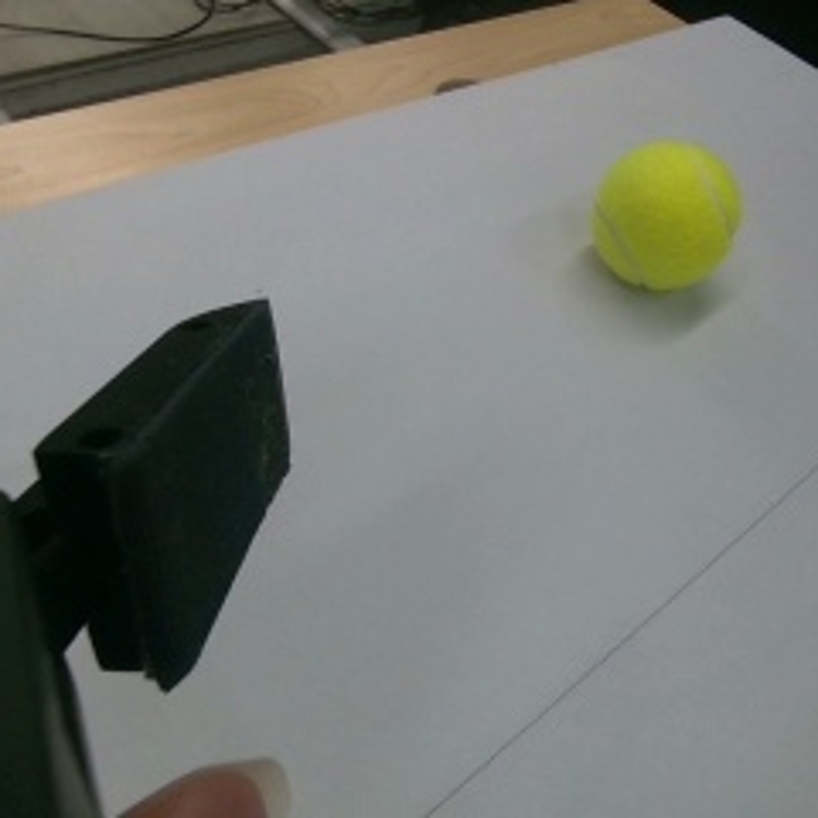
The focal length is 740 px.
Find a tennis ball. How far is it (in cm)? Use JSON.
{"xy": [669, 199], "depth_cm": 31.2}
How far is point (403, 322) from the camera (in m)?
0.313
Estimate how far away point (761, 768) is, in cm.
22.2
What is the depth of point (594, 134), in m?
0.440
